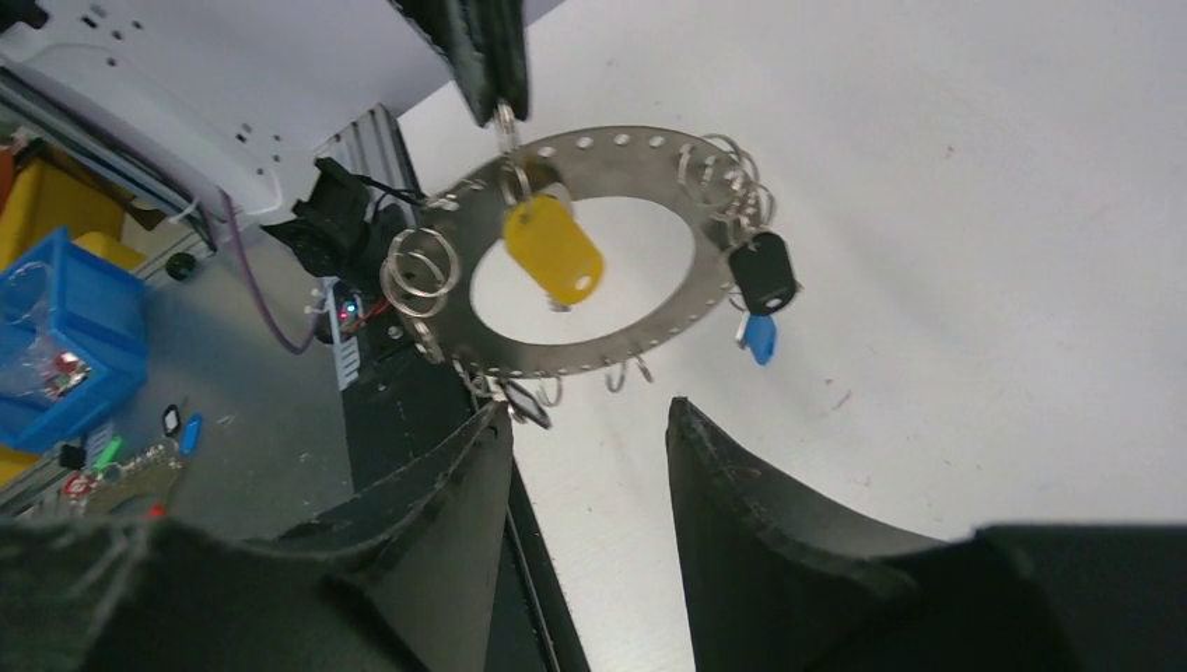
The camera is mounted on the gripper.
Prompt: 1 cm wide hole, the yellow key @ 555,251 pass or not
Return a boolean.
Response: False

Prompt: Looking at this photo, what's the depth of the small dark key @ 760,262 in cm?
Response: 21.3 cm

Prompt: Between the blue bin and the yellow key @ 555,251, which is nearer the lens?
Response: The yellow key

